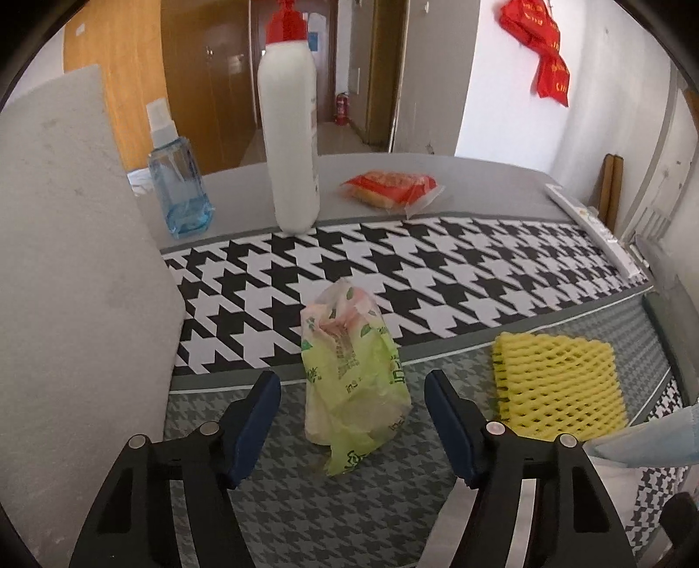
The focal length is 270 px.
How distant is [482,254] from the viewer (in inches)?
7.88

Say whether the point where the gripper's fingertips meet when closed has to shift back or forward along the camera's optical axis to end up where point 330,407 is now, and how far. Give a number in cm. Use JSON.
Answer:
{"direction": "back", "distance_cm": 3.3}

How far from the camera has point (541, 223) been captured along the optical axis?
24.6 centimetres

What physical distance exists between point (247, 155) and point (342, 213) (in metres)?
2.594

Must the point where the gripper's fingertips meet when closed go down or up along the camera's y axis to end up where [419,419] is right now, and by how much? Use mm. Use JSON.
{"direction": "down", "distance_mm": 22}

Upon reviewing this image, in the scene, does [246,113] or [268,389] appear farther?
[246,113]

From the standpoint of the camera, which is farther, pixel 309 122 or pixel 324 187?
pixel 324 187

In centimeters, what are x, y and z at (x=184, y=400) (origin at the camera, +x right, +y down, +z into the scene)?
(-9.1, 5.3, 11.9)

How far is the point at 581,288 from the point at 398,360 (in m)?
0.215

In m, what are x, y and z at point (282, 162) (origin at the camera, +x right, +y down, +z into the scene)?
(-0.047, -0.095, 0.159)

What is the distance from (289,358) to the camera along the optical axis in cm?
14.0

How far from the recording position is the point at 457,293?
0.567 ft

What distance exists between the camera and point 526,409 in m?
0.108

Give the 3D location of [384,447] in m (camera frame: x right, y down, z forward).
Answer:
(0.015, 0.067, 0.113)

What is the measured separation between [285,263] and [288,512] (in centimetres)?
15.5

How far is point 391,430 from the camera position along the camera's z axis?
96 mm

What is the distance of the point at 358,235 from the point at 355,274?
0.044 m

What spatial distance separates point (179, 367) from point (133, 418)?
0.164 ft

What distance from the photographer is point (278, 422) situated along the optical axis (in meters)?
0.118

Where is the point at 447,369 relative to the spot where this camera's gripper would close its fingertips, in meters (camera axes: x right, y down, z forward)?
(0.053, 0.001, 0.008)

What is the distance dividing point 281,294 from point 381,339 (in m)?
0.083

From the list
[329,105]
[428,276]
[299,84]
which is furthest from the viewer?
[329,105]

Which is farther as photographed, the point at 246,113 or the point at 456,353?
the point at 246,113

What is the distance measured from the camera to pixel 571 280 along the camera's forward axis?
19.0 centimetres

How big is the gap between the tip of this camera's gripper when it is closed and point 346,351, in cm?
2.6

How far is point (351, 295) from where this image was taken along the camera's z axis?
0.423ft

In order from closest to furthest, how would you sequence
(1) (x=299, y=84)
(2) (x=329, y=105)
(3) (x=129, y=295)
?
1. (3) (x=129, y=295)
2. (1) (x=299, y=84)
3. (2) (x=329, y=105)
